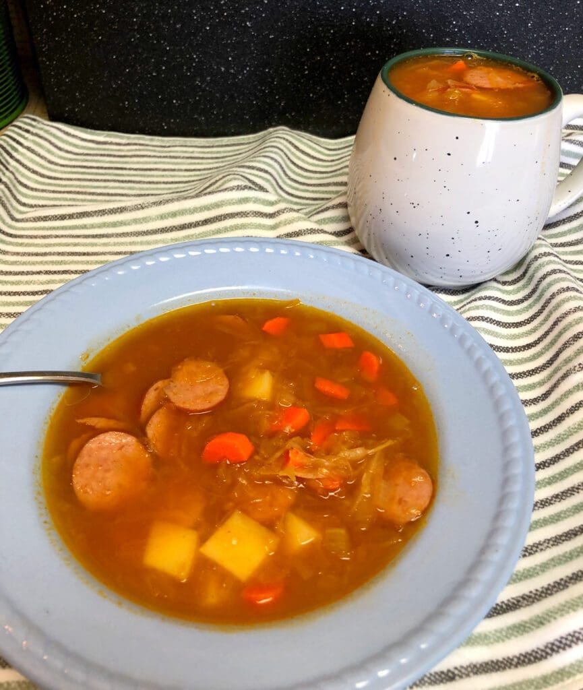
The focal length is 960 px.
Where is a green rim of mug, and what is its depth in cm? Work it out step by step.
Pixel: (480, 53)
Edges: (382, 68), (561, 90)
Size in the image = √((561 - 382)² + (90 - 68)²) = 180 px
Actual size ≈ 8.8 cm
Depth = focal length × actual size / size in the image = 960 × 8.8 / 180 = 46.9 cm
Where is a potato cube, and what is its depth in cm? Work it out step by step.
Pixel: (240, 545)
Edges: (200, 550), (278, 540)
Size in the image = √((278 - 200)² + (550 - 540)²) = 79 px
Actual size ≈ 2.9 cm
Depth = focal length × actual size / size in the image = 960 × 2.9 / 79 = 35.2 cm
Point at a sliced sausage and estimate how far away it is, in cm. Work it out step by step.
Pixel: (110, 470)
Edges: (81, 500), (139, 442)
Size in the image = √((139 - 81)² + (500 - 442)²) = 82 px
Actual size ≈ 3.2 cm
Depth = focal length × actual size / size in the image = 960 × 3.2 / 82 = 37.5 cm
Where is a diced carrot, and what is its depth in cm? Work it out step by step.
Pixel: (228, 449)
Edges: (202, 452), (253, 445)
Size in the image = √((253 - 202)² + (452 - 445)²) = 51 px
Actual size ≈ 2.0 cm
Depth = focal length × actual size / size in the image = 960 × 2.0 / 51 = 37.6 cm
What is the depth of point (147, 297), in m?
0.446
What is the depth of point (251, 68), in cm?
60.8
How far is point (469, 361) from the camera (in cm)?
40.5
